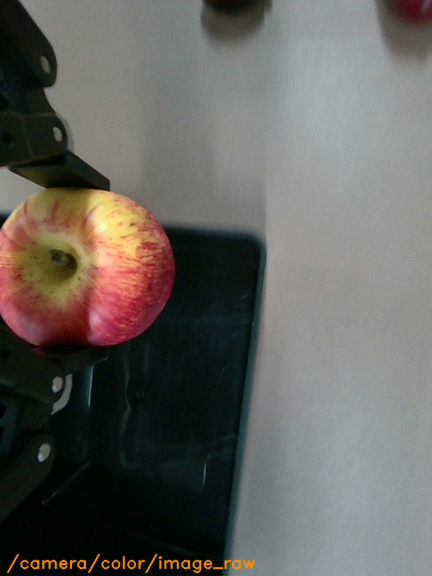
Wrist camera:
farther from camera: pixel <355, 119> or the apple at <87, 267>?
Pixel <355, 119>
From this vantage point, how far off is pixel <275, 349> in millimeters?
318 mm
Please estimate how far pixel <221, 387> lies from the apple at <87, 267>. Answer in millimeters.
230 mm
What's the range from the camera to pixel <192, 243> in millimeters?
336 mm
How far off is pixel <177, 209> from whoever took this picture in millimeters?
340 mm
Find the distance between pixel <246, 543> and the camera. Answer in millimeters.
330 mm
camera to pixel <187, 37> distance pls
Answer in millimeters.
334 mm
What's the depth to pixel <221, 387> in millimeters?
330 mm
